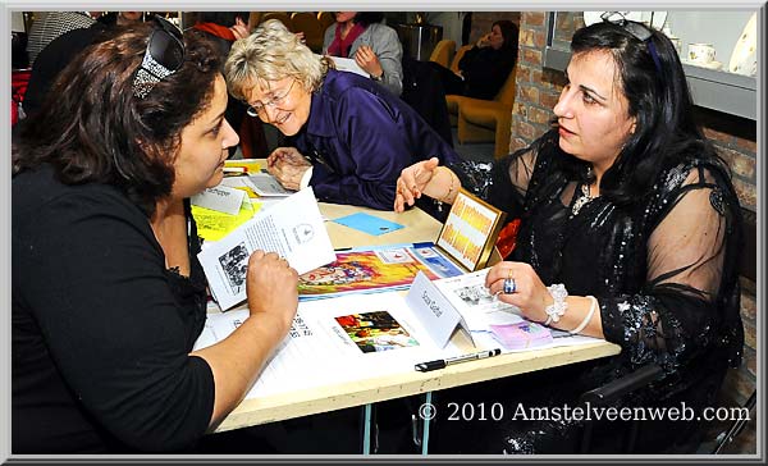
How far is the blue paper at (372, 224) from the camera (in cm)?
208.8
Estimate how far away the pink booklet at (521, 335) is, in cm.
139.4
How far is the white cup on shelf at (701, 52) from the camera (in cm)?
227.6
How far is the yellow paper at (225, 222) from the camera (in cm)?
202.5
